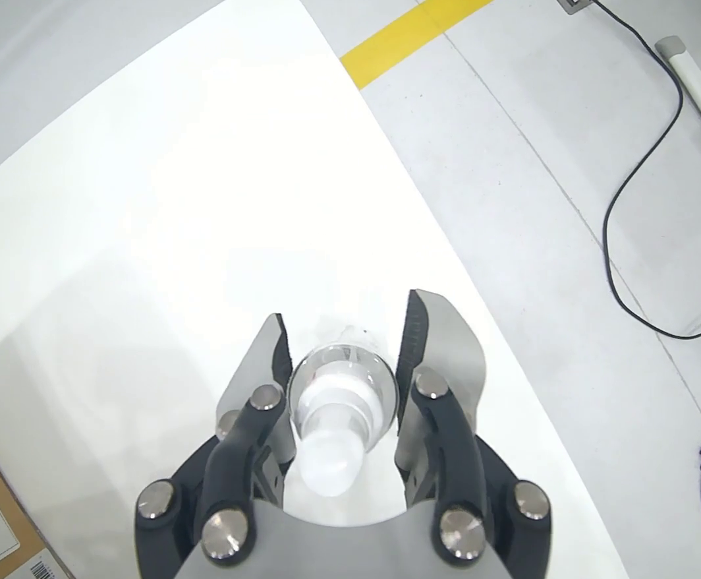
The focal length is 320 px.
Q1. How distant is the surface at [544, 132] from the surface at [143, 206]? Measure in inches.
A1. About 34 inches

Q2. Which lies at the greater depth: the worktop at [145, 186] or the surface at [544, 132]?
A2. The surface at [544, 132]

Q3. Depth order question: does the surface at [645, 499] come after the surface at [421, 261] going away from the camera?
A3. Yes

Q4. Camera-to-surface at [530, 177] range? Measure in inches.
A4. About 29 inches

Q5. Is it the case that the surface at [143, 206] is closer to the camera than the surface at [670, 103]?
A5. Yes

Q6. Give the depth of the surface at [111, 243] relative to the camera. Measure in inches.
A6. About 8 inches

